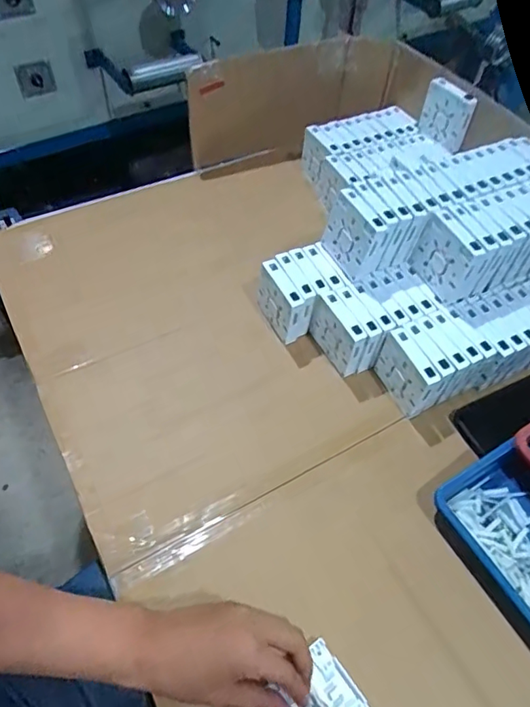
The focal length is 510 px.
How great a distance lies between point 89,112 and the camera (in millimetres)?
1462

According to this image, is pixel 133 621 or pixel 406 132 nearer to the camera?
pixel 133 621

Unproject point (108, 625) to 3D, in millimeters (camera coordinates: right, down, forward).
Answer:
(-126, 219, 411)

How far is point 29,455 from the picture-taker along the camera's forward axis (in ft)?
4.555

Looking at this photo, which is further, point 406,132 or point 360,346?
point 406,132

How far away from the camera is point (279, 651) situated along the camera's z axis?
43.1 cm

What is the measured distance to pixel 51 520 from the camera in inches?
52.16

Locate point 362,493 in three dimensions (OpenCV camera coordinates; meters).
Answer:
(0.115, 0.165, 0.603)

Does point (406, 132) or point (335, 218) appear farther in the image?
point (406, 132)

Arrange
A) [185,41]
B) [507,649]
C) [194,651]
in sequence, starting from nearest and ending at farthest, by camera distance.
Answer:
[194,651] < [507,649] < [185,41]

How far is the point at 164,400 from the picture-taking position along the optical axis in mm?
684

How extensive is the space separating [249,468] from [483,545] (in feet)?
0.903

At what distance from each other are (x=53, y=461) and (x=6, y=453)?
0.140 meters

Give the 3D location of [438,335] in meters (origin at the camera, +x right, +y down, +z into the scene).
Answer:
(0.217, -0.022, 0.638)

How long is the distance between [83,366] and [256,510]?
1.008 feet

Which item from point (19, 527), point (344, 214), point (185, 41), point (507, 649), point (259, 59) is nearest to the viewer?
point (507, 649)

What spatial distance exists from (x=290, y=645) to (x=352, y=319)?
0.370m

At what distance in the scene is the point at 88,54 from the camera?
1408 mm

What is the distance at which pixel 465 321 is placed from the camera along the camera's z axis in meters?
0.652

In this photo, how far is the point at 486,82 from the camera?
2.035 m

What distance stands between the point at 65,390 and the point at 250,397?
9.60 inches

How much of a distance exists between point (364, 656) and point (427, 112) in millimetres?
796

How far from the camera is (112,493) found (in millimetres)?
587
